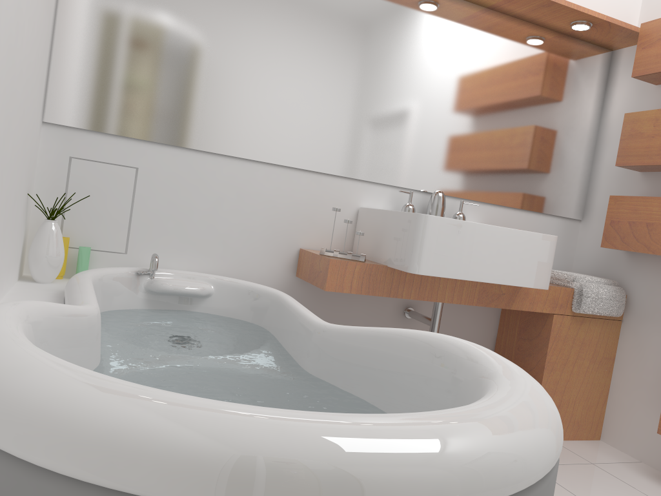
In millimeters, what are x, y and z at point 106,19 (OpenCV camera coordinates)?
(-814, -830, 2083)

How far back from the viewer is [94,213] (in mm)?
2147

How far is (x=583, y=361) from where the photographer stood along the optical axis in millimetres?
2649

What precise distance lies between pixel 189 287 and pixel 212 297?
118 mm

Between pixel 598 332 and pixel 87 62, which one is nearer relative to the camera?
pixel 87 62

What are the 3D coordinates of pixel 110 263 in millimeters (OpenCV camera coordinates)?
(-842, 60, 2187)

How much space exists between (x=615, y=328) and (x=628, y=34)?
54.8 inches

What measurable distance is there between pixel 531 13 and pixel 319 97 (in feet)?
3.61

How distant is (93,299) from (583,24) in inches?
95.3

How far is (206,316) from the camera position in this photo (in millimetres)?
2125

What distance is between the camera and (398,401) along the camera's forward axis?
4.27 ft

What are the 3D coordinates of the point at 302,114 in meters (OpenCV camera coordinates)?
(-0.12, -0.56, 2.39)

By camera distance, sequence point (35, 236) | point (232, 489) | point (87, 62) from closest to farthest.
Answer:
1. point (232, 489)
2. point (35, 236)
3. point (87, 62)

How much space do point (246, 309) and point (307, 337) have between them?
580mm

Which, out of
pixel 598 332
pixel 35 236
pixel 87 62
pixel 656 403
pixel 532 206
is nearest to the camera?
pixel 35 236

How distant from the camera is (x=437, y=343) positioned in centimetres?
124

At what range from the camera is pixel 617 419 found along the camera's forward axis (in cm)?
267

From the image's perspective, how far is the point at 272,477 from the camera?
54 centimetres

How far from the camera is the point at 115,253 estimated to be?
2.19 m

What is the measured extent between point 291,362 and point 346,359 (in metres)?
0.24

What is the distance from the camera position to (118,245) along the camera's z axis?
2.19m
